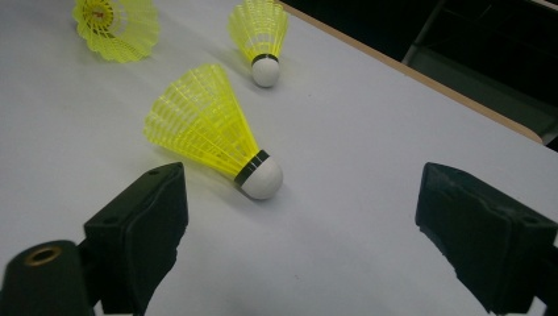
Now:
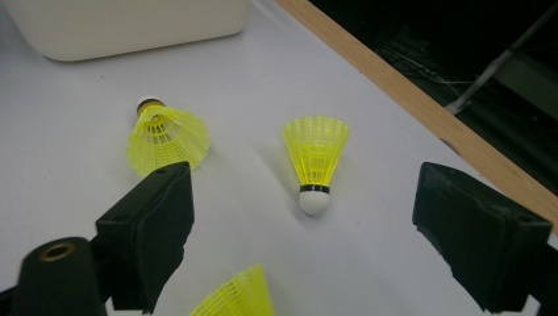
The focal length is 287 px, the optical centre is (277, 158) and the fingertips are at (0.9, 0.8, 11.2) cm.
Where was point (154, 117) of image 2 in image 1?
[99, 17]
